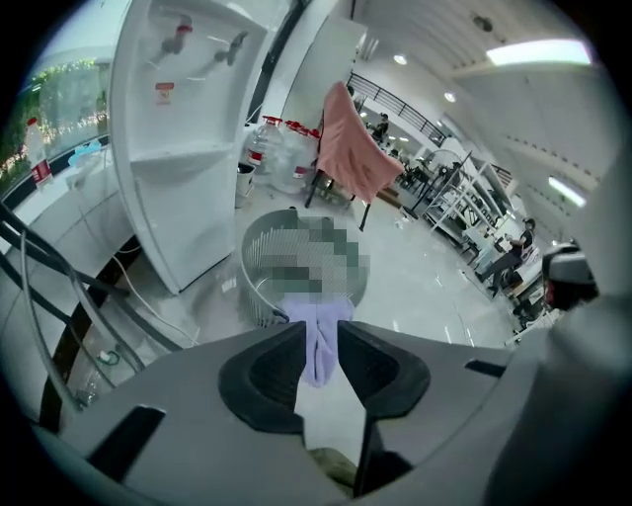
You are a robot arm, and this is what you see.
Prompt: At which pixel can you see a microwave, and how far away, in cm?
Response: Microwave not found

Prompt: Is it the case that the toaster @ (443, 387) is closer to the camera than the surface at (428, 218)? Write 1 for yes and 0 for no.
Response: Not in frame

